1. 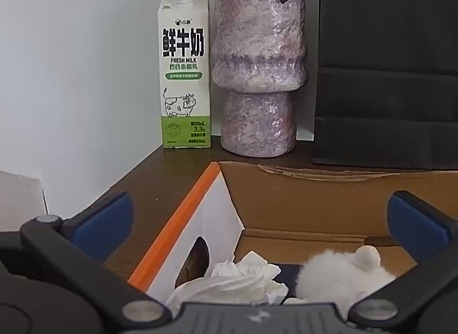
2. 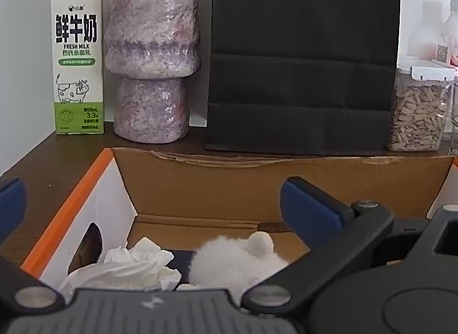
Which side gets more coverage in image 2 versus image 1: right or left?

right

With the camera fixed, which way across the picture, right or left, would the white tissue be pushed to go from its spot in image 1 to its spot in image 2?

left

